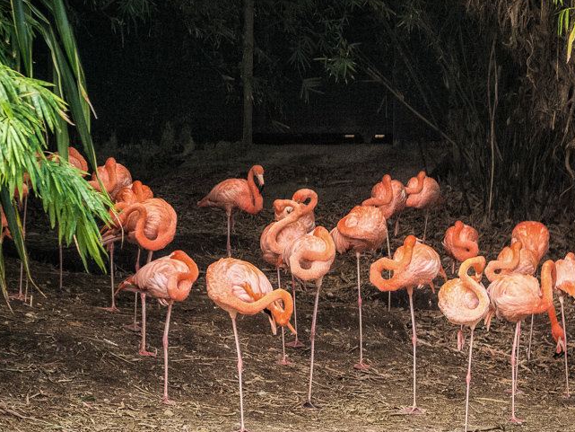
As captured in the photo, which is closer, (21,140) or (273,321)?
(21,140)

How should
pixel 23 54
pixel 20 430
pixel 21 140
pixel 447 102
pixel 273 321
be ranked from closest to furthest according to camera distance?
pixel 21 140 → pixel 23 54 → pixel 20 430 → pixel 273 321 → pixel 447 102

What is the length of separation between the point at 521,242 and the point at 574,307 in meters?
1.35

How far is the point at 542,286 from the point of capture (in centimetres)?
1292

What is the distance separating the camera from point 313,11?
24422 mm

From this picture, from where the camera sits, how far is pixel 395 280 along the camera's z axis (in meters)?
13.6

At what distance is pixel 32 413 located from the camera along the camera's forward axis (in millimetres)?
11255

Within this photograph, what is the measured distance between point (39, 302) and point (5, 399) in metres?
3.68

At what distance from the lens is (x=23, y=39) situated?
8842 mm

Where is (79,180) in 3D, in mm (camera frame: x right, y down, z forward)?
(-841, -145, 8255)

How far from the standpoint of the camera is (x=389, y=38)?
23.8 meters

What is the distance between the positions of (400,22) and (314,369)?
333 inches

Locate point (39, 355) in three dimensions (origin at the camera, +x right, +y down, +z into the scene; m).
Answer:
(-1.59, 0.89, 13.04)

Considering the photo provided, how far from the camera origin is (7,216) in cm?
910

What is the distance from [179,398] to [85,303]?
10.3 feet

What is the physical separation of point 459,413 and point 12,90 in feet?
19.5

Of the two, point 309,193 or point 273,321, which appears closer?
point 273,321

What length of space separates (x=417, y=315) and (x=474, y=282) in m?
5.07

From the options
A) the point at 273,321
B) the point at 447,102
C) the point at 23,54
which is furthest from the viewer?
the point at 447,102

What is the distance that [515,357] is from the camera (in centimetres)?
1185

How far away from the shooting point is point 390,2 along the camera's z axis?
23383 mm

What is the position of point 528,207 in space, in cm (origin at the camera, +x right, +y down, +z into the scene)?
(244, -9, 2064)

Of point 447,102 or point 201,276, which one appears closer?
point 201,276
